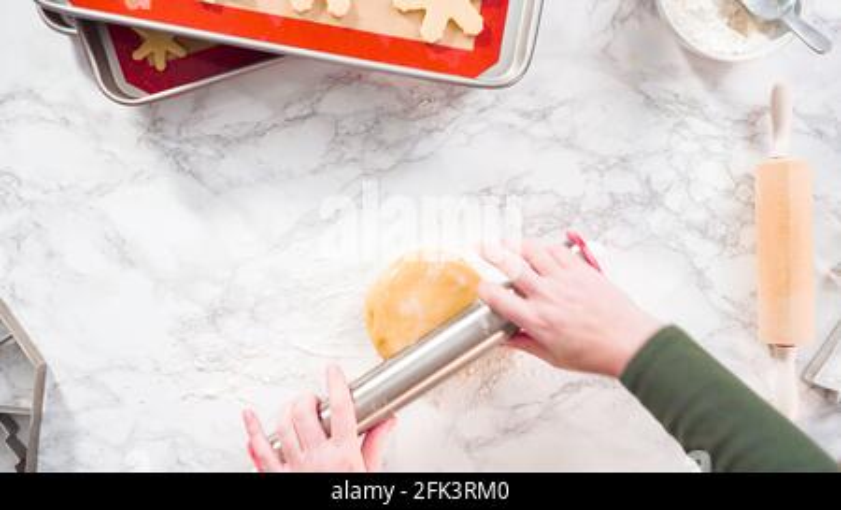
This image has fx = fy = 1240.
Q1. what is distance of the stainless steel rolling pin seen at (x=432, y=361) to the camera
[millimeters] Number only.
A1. 1369

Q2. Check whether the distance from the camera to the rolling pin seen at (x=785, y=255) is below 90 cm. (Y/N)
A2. N.

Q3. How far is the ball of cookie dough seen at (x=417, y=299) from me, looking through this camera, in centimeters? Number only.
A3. 144.9

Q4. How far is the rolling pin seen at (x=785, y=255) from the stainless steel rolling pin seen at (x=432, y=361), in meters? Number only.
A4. 0.429

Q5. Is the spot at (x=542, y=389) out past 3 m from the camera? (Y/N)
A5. N.

